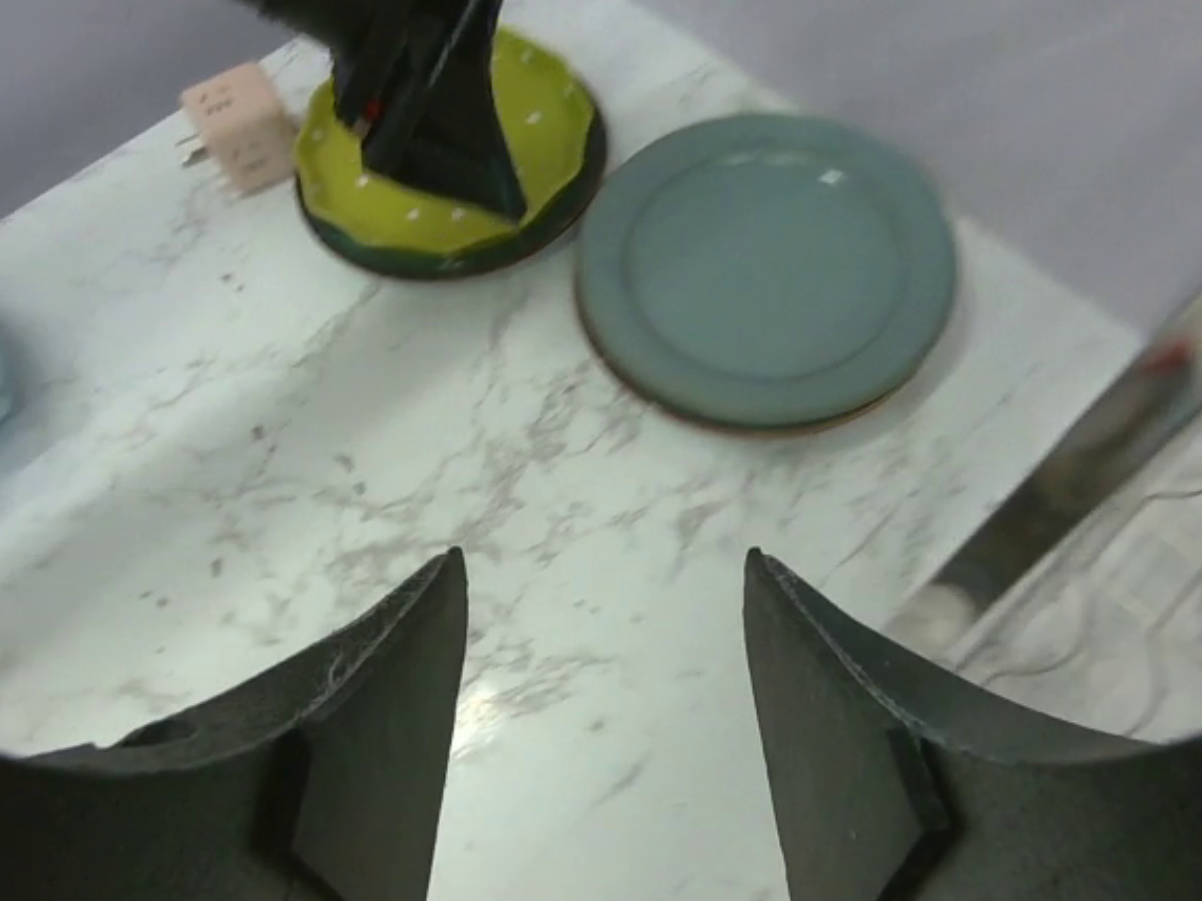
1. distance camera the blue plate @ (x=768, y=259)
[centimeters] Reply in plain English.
Along the camera's viewing axis, the blue plate @ (x=768, y=259) is 49.5 cm out.
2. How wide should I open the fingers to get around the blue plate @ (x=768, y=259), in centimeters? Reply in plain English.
The blue plate @ (x=768, y=259) measures 21.7 cm across.
